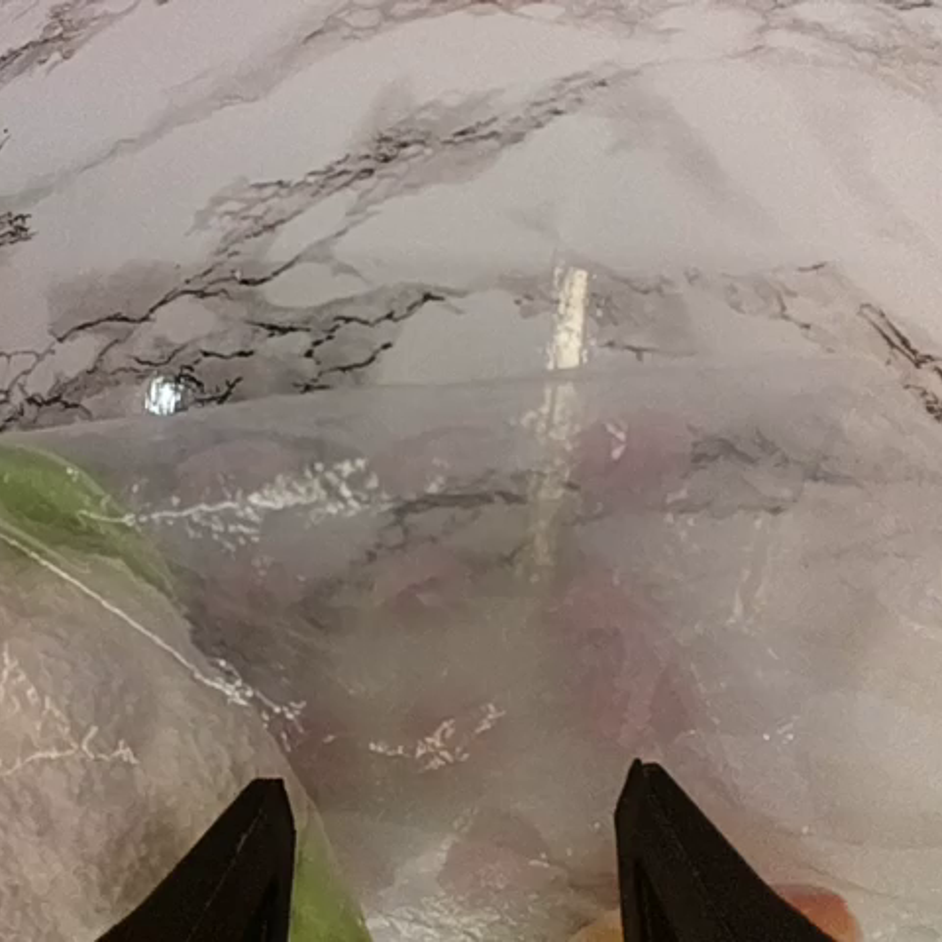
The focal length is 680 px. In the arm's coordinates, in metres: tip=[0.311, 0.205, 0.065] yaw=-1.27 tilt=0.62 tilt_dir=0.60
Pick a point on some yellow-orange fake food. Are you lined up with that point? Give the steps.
Yellow-orange fake food: at (819, 903)
Going straight down, the gripper lands at: (496, 726)
Gap right in the image ≈ 0.081 m
Gap up in the image ≈ -0.053 m
Image right, in the arm's axes = (cos(yaw), sin(yaw)) = (cos(-1.27), sin(-1.27)) = (0.296, -0.955)
Image up, in the arm's axes = (-sin(yaw), cos(yaw)) = (0.955, 0.296)
Move = gap right * image right + gap up * image up = 0.081 * (0.296, -0.955) + (-0.053) * (0.955, 0.296) = (-0.027, -0.093) m
Target = tip + move = (0.311, 0.205) + (-0.027, -0.093) = (0.284, 0.112) m
Distance to move = sqrt((-0.027)^2 + (-0.093)^2) = 0.097 m
Lined up (within 0.02 m)? 0.097 >= 0.02, so no
